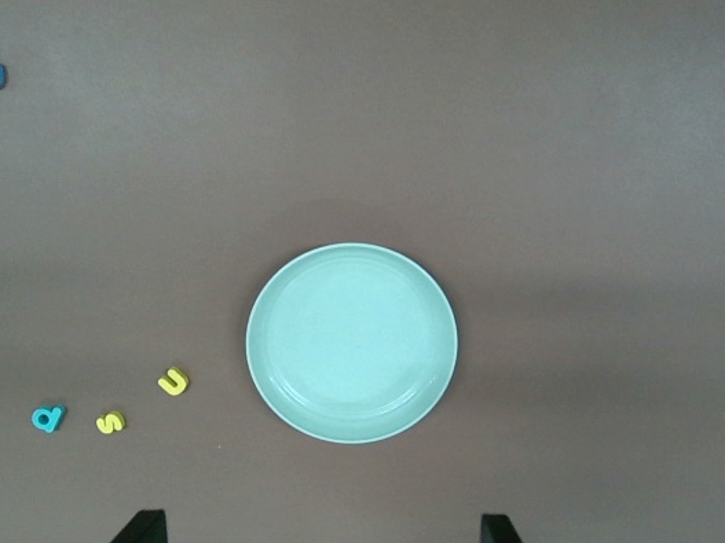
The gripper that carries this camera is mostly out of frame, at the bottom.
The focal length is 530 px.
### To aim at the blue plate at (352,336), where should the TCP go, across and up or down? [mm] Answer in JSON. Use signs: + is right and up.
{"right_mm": 4, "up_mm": 15}

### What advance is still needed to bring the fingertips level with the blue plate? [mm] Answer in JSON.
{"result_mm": 357}

